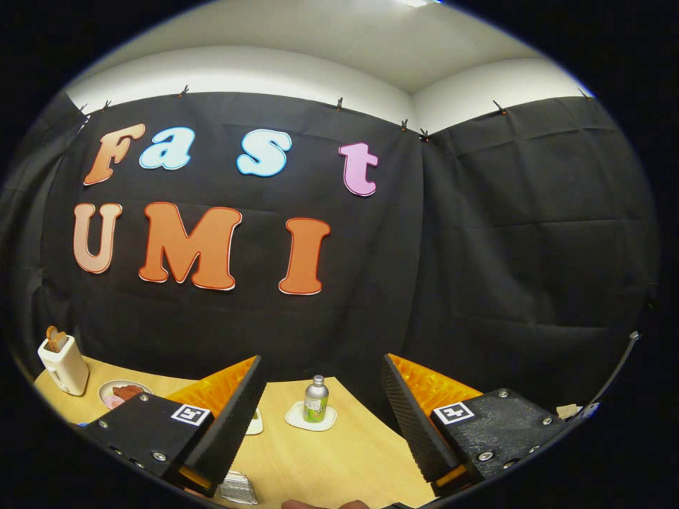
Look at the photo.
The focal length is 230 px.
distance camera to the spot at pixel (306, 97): 86.9 cm.
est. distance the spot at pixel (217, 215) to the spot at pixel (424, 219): 81.3 cm.
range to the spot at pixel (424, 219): 96.1 cm.
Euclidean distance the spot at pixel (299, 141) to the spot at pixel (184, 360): 98.9 cm.
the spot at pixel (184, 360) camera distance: 58.0 cm.
